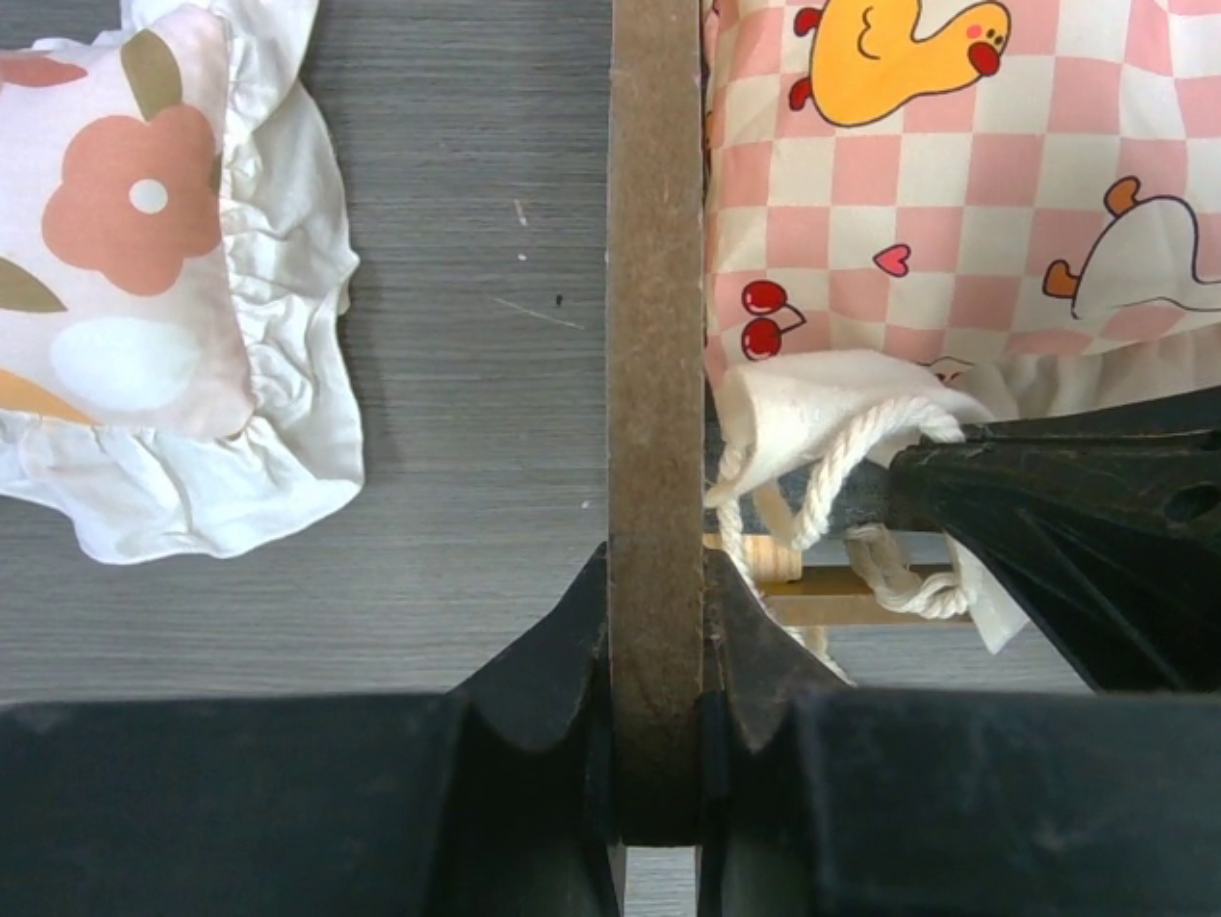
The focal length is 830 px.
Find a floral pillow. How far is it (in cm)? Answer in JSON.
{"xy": [41, 261], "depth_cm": 25.0}
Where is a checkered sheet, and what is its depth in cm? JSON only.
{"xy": [1050, 174], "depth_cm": 19.1}
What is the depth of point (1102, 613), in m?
0.176
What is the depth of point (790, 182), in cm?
20.5
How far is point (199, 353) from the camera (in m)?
0.276
